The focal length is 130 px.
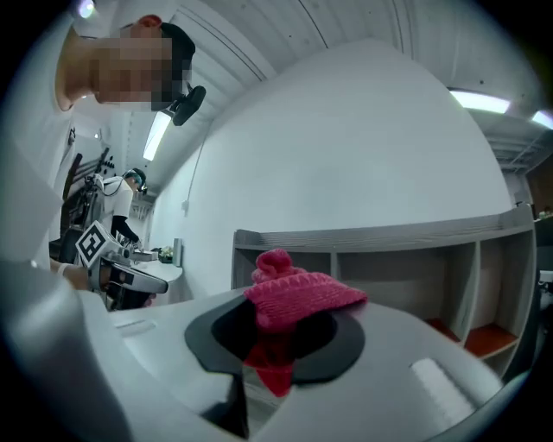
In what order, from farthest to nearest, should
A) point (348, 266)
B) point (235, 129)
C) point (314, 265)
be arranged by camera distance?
point (235, 129) → point (314, 265) → point (348, 266)

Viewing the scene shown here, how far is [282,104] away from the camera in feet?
2.158

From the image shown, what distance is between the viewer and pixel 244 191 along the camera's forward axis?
0.662m

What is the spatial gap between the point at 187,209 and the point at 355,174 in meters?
1.309

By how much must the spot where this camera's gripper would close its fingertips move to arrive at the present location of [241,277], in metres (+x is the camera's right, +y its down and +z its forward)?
(-0.114, 0.144, 0.313)

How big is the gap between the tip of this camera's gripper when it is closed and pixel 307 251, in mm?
189

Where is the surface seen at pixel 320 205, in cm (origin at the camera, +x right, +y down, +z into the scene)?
(14.8, -4.8, 42.2)

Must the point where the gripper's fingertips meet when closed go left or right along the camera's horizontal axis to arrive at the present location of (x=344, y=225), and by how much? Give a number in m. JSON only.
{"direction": "right", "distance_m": 0.211}

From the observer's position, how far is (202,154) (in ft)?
3.999

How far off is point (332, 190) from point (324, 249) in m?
0.233

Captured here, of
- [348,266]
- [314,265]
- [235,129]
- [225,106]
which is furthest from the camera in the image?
[225,106]

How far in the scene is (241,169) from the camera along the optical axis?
0.719 meters

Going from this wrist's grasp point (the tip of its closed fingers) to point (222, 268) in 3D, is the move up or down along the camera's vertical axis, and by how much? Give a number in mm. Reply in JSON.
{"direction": "down", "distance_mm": 203}

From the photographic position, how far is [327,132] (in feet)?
1.488

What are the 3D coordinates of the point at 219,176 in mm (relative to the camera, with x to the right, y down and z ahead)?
(-399, -308, 852)

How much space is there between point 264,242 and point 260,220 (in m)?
0.116

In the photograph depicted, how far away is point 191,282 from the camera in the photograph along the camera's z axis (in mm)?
831

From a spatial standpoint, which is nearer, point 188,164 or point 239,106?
point 239,106

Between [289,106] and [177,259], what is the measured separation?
1.400 metres

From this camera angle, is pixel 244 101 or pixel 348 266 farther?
pixel 244 101

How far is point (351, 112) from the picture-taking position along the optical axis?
0.405m

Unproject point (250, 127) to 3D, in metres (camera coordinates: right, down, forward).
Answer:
(-0.184, -0.649, 0.789)

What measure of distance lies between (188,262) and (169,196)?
1.513 m

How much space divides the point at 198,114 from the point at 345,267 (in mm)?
2231

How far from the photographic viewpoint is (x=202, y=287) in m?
0.731

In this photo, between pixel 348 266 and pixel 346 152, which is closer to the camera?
pixel 348 266

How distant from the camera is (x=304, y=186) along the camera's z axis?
0.471m
